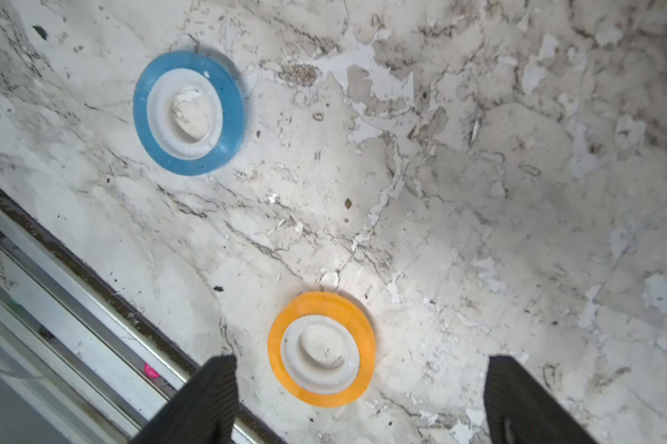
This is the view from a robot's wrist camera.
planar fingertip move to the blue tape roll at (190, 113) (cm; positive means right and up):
(-8, 4)
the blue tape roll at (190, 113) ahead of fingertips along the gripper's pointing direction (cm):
10
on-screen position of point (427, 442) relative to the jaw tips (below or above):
below
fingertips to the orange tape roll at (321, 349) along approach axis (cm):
6
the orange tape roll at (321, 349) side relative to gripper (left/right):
left
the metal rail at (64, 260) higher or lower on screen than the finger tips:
higher
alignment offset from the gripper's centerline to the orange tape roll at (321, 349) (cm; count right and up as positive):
(-2, -6)
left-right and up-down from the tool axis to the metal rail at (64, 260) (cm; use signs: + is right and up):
(-17, -4)
